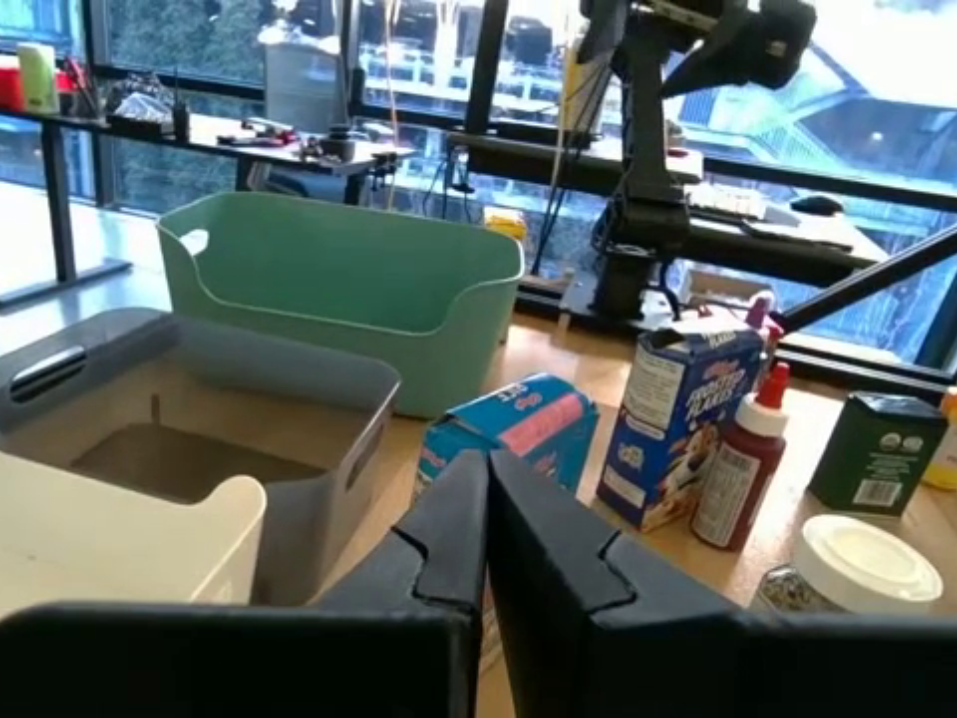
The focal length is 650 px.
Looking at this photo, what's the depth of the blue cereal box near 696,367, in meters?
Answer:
0.362m
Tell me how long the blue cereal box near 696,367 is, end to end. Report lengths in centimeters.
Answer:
13.4cm
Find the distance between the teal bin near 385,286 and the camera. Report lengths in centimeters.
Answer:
61.1cm
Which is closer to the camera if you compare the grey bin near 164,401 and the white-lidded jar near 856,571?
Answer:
the white-lidded jar
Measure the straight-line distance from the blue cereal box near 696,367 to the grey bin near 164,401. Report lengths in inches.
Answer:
13.4in
